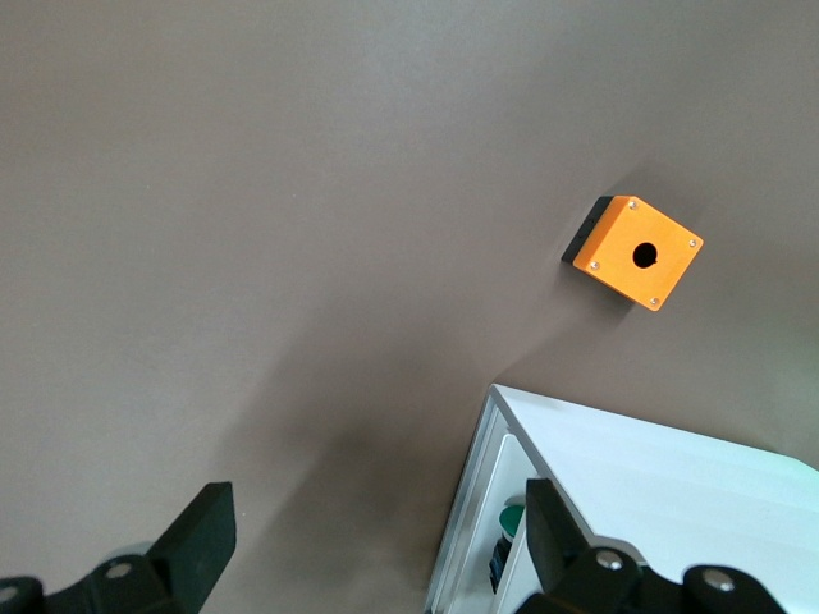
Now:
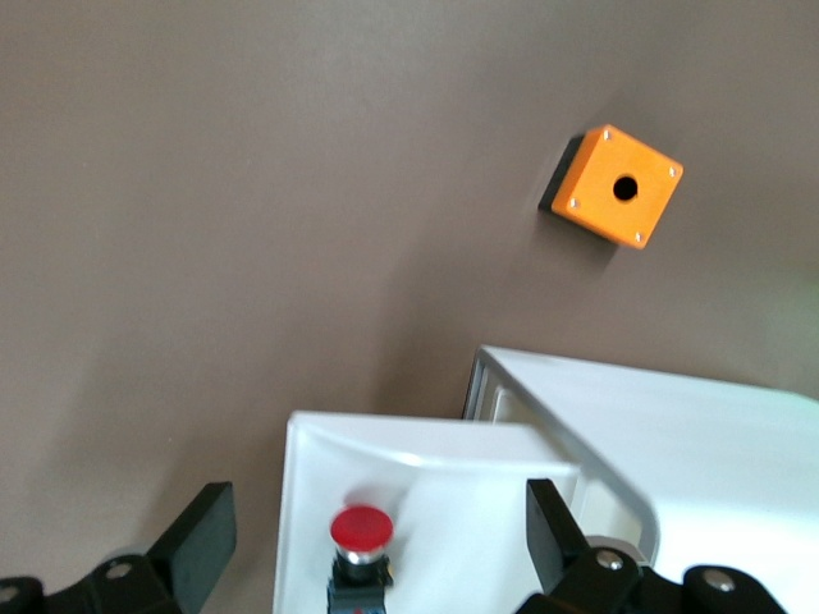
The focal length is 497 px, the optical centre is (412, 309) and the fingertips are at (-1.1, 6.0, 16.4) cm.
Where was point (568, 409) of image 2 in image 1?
[564, 465]
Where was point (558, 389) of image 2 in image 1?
[559, 439]
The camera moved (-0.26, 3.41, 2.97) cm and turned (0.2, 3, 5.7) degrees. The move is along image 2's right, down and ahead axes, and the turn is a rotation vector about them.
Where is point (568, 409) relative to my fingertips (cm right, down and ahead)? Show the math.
In image 1: (564, 465)
Lens distortion: small
Without the rotation = (564, 465) rotated by (-0.2, -3, -5.7) degrees = (551, 450)
Shift in y = 450 - 409 = 41 px
Pixels from centre = 450 - 309 = 141 px
Depth = (focal length * move down - pixels from centre * move ahead) / shift = (497 * 3.41 - 141 * 2.97) / 41 = (1694.77 - 418.77) / 41 = 1276 / 41 = 31.1 cm
Right of the camera = (x - centre x) * depth / focal length = (568 - 412) * 31.1 / 497 = 9.8 cm
Down from the camera = (y - centre y) * depth / focal length = (409 - 309) * 31.1 / 497 = 6.3 cm
From the fingertips = (right, down, depth) - fingertips = (9.8, 6.3, 31.1) - (-1.1, 6.0, 16.4) = (10.9, 0.3, 14.7) cm
Is that point where the fingertips would close? no
